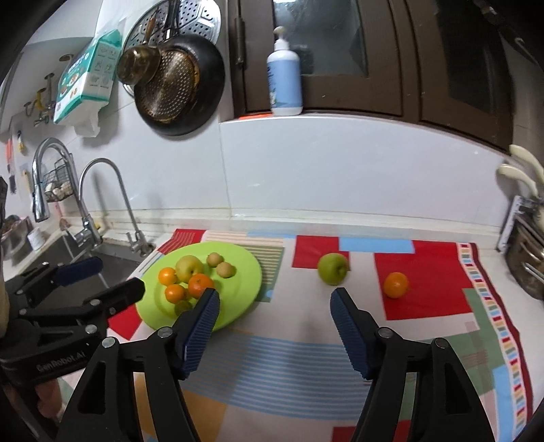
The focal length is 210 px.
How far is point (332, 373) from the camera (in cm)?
19.5
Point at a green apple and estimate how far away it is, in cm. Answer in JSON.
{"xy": [332, 269], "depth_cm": 30.2}
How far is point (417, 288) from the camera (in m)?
0.283
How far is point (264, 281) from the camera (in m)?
0.339
